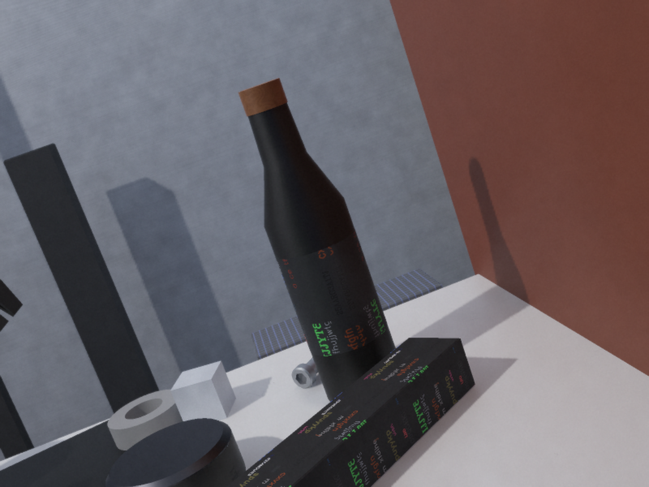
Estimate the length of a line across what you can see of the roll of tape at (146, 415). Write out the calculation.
True size ~ 5.4 cm
Opposite edges: (111, 434), (174, 402)
Apparent size = sqrt((174 - 111)**2 + (434 - 402)**2) = 71 px
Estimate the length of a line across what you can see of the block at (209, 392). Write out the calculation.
True size ~ 4.6 cm
Opposite edges: (177, 406), (230, 384)
Apparent size = sqrt((230 - 177)**2 + (406 - 384)**2) = 57 px
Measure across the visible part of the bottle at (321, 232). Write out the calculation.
True size ~ 5.7 cm
Opposite edges: (273, 250), (351, 222)
Apparent size = sqrt((351 - 273)**2 + (250 - 222)**2) = 83 px
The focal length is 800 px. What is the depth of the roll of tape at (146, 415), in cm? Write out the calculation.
Distance = focal length * true size / apparent size = 800 * 5.4 / 71 = 60.8 cm
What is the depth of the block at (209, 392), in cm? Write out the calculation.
Distance = focal length * true size / apparent size = 800 * 4.6 / 57 = 64.6 cm
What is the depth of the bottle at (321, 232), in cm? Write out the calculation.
Distance = focal length * true size / apparent size = 800 * 5.7 / 83 = 54.9 cm
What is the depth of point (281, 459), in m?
0.45
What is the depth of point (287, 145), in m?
0.54
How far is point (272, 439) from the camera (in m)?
0.56
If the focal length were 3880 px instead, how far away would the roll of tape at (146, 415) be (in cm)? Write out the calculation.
Distance = focal length * true size / apparent size = 3880 * 5.4 / 71 = 295.1 cm
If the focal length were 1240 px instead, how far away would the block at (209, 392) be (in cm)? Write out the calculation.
Distance = focal length * true size / apparent size = 1240 * 4.6 / 57 = 100.1 cm
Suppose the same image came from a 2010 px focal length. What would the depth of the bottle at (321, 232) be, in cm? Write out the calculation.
Distance = focal length * true size / apparent size = 2010 * 5.7 / 83 = 138.0 cm
